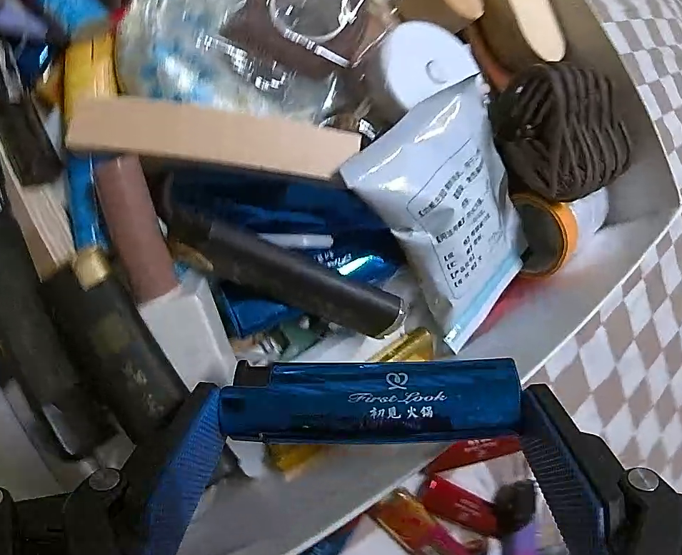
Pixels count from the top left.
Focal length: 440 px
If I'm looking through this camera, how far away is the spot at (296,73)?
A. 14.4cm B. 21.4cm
A
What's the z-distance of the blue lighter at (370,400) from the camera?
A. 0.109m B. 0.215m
A
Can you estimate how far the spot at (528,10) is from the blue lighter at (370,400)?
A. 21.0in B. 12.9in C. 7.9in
C
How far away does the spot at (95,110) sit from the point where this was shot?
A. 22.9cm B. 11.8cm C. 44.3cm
B
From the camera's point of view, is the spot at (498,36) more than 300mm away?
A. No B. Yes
A
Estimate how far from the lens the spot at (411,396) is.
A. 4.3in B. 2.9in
A
